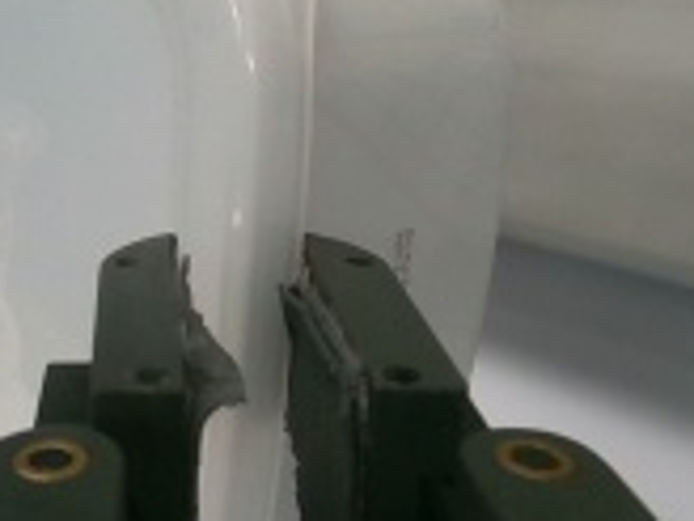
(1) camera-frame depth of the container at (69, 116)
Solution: 12.9 centimeters
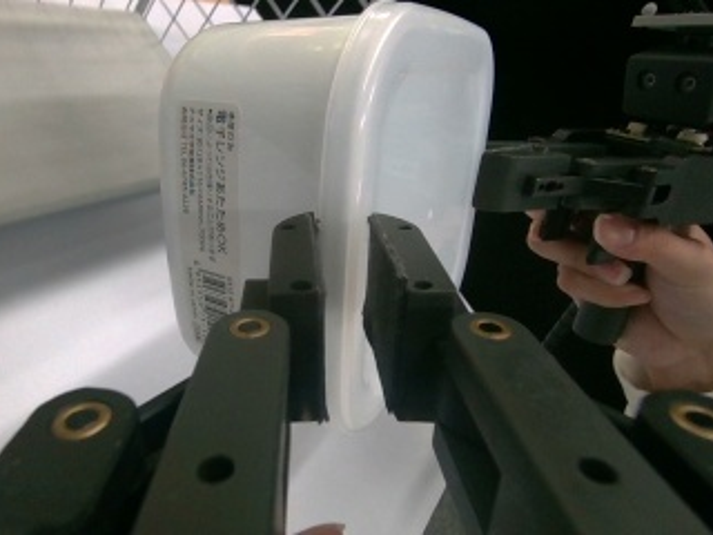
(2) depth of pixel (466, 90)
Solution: 18.6 centimeters
